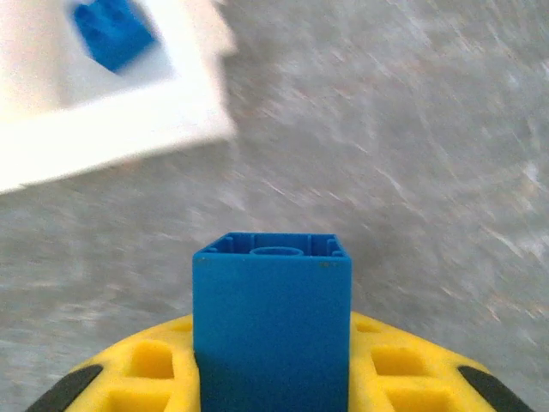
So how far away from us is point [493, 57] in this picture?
0.147 metres.
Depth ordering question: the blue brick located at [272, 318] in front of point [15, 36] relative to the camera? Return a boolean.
True
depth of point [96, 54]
0.175 metres.
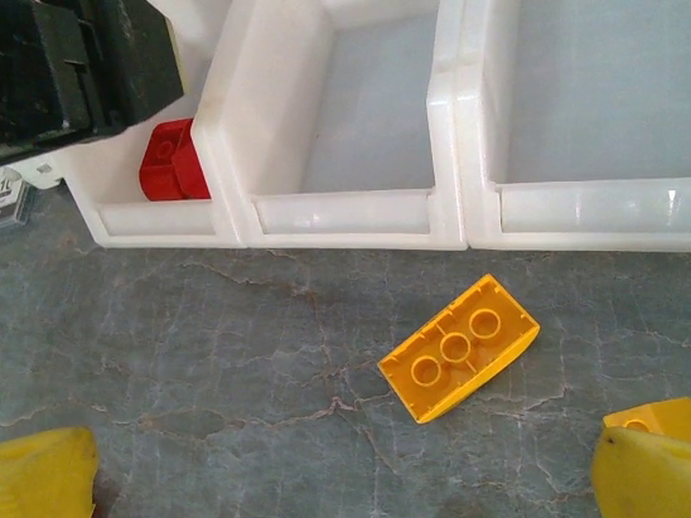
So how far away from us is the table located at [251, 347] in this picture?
0.278 metres.
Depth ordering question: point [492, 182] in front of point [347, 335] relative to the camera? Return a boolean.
True
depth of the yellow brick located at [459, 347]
0.211 metres.
